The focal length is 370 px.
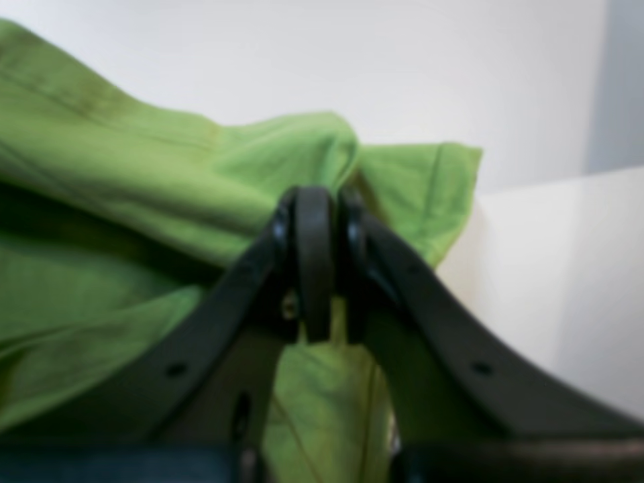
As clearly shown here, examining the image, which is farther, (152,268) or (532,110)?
(532,110)

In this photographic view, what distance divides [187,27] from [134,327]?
0.431ft

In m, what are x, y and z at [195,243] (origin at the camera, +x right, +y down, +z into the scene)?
(-0.044, 0.001, 0.129)

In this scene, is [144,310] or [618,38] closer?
[144,310]

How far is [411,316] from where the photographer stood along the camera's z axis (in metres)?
0.070

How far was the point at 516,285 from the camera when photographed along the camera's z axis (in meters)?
0.182

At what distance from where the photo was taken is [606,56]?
0.732 feet

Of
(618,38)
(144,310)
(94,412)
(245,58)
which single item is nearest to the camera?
(94,412)

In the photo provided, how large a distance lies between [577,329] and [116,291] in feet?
0.701

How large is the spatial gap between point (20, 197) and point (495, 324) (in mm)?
201

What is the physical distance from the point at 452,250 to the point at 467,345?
123mm

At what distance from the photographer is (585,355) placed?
0.184 meters

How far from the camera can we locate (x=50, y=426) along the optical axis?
4.7 centimetres

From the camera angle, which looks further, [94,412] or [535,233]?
[535,233]

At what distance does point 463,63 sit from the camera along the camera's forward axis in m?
0.197

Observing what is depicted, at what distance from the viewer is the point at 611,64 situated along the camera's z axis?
22.3 cm

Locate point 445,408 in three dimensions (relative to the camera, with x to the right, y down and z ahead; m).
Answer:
(0.020, 0.028, 0.060)

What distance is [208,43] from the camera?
0.550 feet

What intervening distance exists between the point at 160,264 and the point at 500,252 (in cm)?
15.6

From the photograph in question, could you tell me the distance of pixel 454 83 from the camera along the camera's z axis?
0.636ft

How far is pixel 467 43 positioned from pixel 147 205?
0.608 feet

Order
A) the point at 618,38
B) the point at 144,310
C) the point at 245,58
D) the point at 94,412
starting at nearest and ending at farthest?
the point at 94,412, the point at 144,310, the point at 245,58, the point at 618,38

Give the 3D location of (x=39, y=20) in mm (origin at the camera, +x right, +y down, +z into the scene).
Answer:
(-117, -92, 154)
